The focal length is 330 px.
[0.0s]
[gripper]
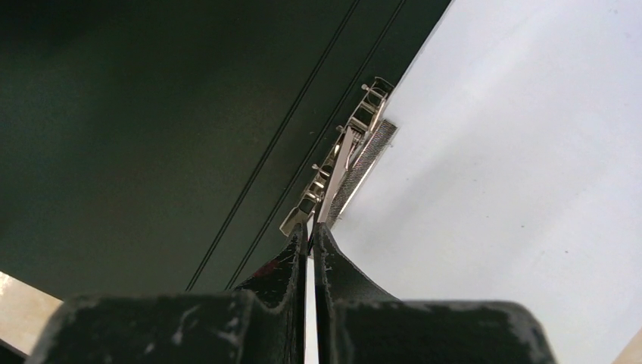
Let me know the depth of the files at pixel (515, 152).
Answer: 18.3cm
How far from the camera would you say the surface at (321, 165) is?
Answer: 17.9cm
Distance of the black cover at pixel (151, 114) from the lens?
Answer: 17.2cm
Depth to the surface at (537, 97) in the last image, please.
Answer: 17.6cm
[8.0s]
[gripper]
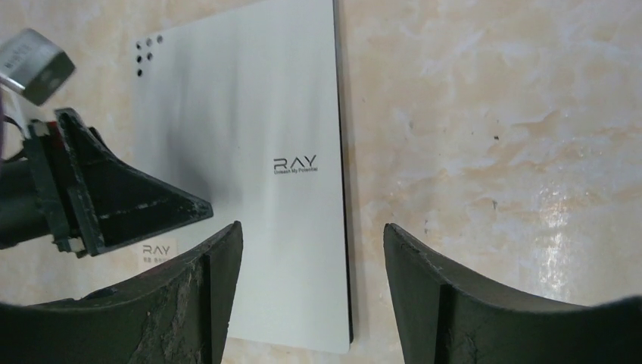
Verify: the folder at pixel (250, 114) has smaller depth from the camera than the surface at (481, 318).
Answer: No
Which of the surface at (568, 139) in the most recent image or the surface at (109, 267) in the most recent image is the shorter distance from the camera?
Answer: The surface at (568, 139) in the most recent image
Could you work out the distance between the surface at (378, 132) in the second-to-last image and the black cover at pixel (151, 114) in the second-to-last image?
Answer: 12.1cm
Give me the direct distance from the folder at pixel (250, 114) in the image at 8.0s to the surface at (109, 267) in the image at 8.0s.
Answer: 27.0cm
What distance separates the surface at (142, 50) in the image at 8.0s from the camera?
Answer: 37.2cm
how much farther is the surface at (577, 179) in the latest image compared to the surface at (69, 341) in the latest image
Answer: 16.4cm
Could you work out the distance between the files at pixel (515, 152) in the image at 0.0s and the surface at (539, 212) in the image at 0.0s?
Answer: 4.1cm
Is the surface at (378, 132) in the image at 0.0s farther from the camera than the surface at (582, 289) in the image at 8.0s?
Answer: No
